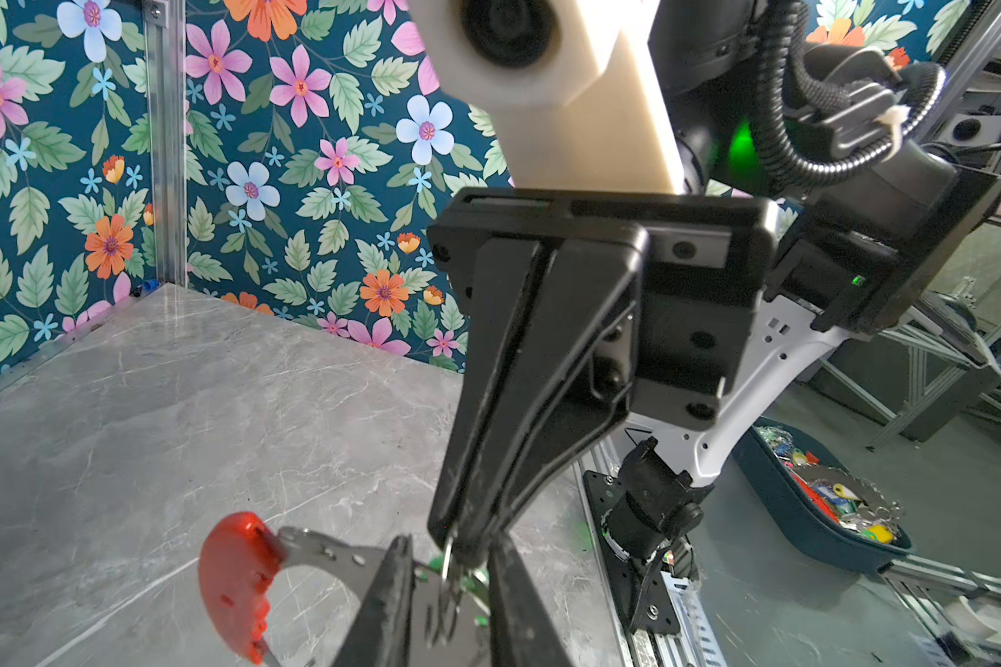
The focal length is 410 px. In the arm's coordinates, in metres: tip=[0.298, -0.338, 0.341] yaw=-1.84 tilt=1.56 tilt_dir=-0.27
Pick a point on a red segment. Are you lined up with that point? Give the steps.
Red segment: pixel (237, 559)
Where the gripper would land, going straight down: (450, 561)
Offset right in the picture ~ -0.058 m
Offset up in the picture ~ 0.027 m
Picture right, in the arm's axes = (cos(yaw), sin(yaw)) = (cos(-1.84), sin(-1.84)) = (-0.266, -0.964)
Picture up, in the arm's axes = (-sin(yaw), cos(yaw)) = (0.964, -0.266)
Move = offset right * picture right + offset up * picture up = -0.058 * (-0.266, -0.964) + 0.027 * (0.964, -0.266) = (0.041, 0.049) m
Target = tip + move = (0.298, -0.338) + (0.041, 0.049) = (0.339, -0.289) m
Distance to move = sqrt(0.041**2 + 0.049**2) = 0.064 m
Lined up (within 0.02 m)? 0.064 >= 0.02, so no
